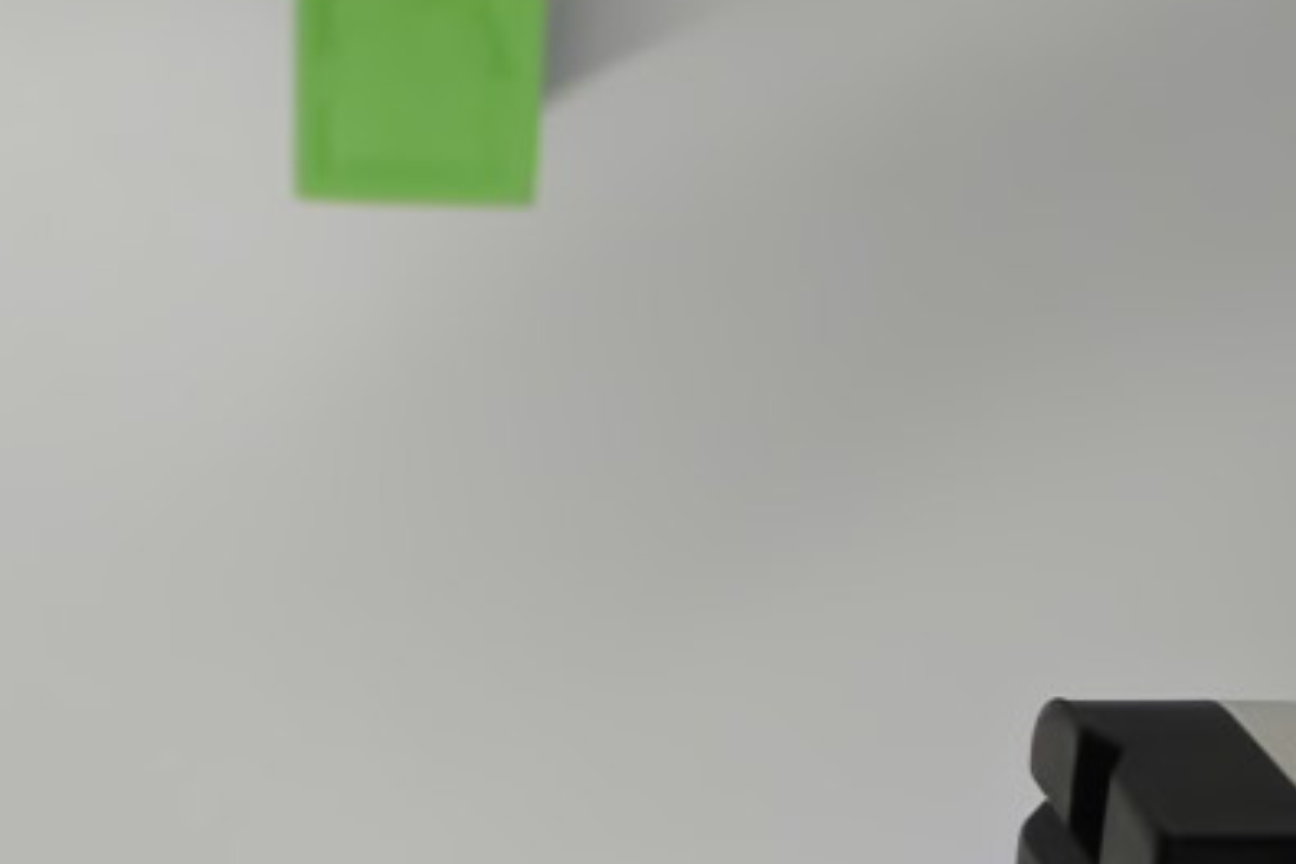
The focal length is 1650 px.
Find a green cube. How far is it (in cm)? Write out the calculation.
Pixel: (420, 21)
Opposite edges: (300, 63), (542, 69)
Size in pixels = √((542 - 300)² + (69 - 63)²) = 242 px
True size ≈ 5.2 cm
Depth = focal length · true size / size in pixels = 1650 · 5.2 / 242 = 35.5 cm
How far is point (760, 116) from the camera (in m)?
0.46
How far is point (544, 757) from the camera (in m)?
0.53
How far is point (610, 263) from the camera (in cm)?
47.7
